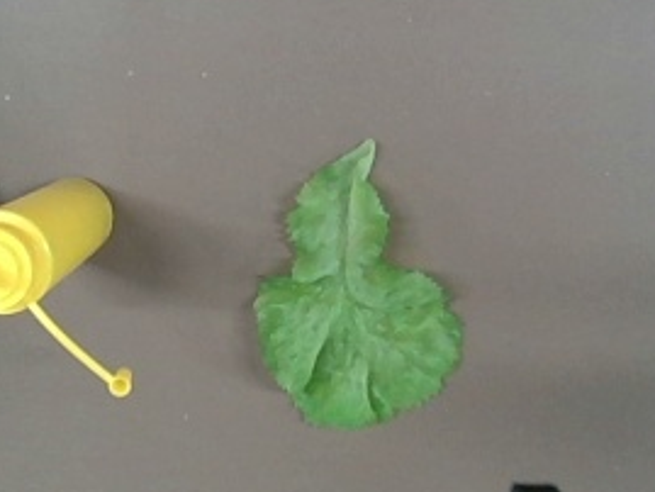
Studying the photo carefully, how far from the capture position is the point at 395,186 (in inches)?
21.92

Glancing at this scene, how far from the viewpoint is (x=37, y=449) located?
0.59m

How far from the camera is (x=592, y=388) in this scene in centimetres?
58.3

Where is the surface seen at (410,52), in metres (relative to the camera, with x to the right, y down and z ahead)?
(0.048, -0.113, 0.540)

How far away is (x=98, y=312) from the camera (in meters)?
0.57

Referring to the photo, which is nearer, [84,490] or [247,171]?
[247,171]

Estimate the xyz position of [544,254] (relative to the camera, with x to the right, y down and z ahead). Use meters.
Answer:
(0.128, 0.004, 0.566)

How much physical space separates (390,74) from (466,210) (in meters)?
0.09

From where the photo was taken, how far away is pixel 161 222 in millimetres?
559

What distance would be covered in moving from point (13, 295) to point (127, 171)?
156mm

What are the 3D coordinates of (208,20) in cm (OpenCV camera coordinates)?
(-6.9, -13.1, 53.5)

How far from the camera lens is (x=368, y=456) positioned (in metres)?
0.59

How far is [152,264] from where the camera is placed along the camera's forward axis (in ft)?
1.85

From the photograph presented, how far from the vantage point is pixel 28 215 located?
0.43 meters

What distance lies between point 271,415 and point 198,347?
6.1cm

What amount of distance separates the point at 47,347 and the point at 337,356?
17.6cm

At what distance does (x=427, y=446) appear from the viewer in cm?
59.0

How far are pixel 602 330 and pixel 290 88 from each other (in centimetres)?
23.6

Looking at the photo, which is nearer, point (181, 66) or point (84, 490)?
point (181, 66)
